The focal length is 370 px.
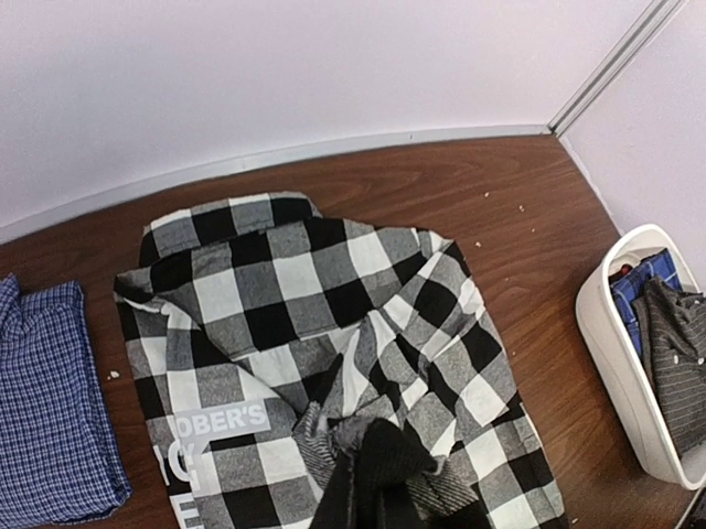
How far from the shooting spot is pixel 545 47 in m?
0.425

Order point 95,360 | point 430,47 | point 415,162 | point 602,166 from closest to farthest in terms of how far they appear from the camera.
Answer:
point 95,360 < point 430,47 < point 415,162 < point 602,166

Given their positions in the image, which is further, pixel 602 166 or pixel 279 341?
pixel 602 166

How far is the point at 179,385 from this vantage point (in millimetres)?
270

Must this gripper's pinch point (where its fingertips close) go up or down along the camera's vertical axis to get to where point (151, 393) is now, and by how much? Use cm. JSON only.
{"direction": "down", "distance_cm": 4.4}

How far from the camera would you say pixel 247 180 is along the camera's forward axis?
383mm

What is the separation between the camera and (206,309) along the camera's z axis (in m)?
0.312

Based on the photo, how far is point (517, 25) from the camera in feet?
1.218

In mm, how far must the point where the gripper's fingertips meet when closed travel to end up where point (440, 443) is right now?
244

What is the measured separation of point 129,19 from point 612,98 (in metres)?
0.724

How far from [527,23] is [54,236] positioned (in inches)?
24.05

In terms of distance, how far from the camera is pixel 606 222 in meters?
0.540

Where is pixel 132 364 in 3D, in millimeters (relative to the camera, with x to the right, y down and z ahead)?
(-194, 75, 267)

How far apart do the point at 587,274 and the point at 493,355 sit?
24.8 centimetres

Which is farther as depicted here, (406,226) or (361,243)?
(406,226)

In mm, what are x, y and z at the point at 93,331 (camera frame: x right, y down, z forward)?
(-246, 51, 276)

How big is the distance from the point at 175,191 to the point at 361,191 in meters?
0.207

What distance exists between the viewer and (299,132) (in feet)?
1.387

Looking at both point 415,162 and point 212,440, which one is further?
point 415,162

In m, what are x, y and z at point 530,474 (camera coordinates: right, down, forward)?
(0.169, 0.201, 0.313)

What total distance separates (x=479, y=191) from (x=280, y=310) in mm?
306

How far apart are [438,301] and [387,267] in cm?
6.2

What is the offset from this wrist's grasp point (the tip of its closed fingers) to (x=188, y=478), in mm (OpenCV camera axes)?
(-140, 108, 150)

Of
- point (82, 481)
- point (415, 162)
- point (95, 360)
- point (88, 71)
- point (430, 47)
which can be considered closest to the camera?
point (82, 481)

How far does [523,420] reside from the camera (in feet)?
1.070

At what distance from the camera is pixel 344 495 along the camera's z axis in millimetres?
70

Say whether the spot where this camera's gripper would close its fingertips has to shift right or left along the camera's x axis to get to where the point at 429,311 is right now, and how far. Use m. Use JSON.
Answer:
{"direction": "right", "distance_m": 0.064}
